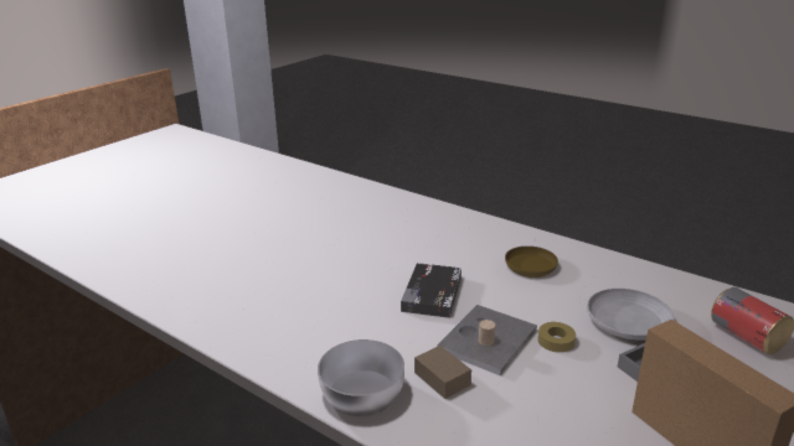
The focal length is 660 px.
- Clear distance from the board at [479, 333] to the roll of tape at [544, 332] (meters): 0.010 metres
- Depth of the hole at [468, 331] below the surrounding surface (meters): 0.008 metres
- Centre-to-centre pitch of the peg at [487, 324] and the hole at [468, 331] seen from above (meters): 0.040 metres
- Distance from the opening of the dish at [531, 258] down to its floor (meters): 0.015 metres
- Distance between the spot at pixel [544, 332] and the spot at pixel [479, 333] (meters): 0.116 metres
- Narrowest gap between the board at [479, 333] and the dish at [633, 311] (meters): 0.098 metres
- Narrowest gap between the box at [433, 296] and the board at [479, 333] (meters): 0.028 metres
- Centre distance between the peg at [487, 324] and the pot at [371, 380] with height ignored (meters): 0.239 metres
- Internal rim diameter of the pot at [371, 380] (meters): 0.128 metres
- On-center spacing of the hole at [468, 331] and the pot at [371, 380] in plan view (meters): 0.232 metres
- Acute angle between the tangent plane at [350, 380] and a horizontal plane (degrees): 1 deg
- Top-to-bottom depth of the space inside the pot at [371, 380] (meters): 0.051 metres
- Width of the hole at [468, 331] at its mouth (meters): 0.034 metres
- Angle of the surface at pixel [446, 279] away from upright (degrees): 90 deg
